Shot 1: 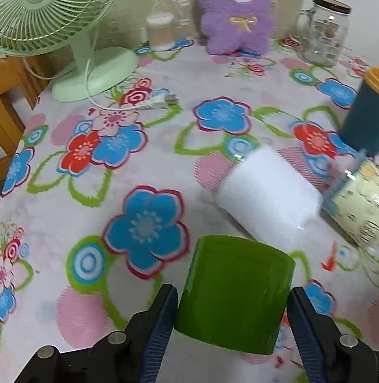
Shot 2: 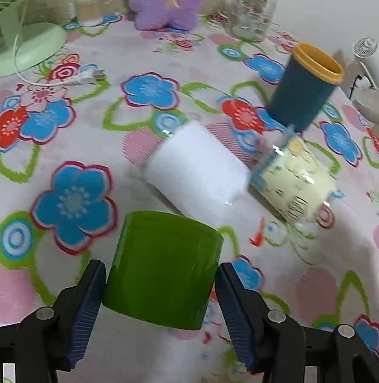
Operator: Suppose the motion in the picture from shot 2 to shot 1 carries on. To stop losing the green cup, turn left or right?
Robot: Right.
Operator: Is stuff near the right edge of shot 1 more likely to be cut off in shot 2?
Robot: No.
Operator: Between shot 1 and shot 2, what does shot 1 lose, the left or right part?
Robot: Right.
